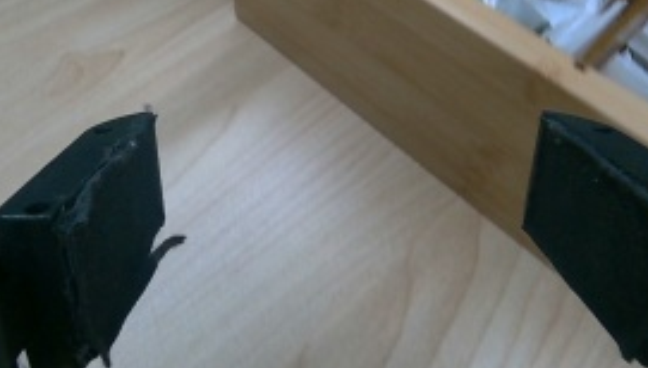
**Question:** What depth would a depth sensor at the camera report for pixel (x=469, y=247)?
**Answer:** Around 197 millimeters.

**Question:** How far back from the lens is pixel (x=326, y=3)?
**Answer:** Around 195 millimeters.

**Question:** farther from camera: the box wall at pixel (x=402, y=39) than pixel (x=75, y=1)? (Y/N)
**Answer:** N.

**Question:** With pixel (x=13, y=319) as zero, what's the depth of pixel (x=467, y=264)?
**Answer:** Around 126 millimeters.

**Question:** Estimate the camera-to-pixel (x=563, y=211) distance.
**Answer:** Around 95 millimeters.

